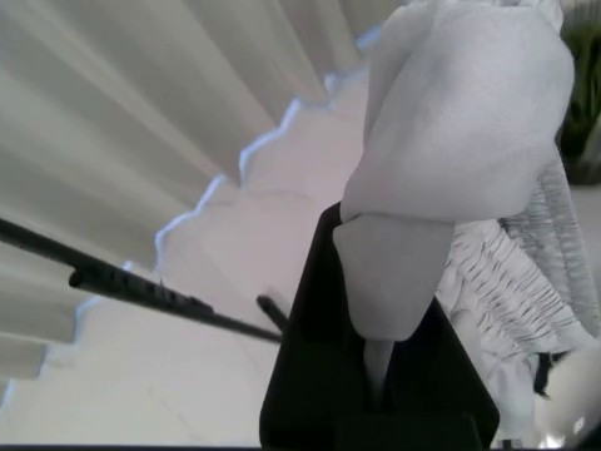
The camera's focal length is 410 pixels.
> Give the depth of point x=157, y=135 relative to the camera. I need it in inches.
Roughly 46.8 in.
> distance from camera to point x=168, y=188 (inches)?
Roughly 52.2 in.
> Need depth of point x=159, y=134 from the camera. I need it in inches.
Roughly 46.5 in.
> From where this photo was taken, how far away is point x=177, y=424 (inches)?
Roughly 46.2 in.
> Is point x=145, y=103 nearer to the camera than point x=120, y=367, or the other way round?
Point x=145, y=103.
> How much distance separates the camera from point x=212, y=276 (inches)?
Roughly 52.2 in.
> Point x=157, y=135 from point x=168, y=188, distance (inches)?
Roughly 7.7 in.
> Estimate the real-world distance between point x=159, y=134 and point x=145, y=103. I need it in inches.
Roughly 5.4 in.
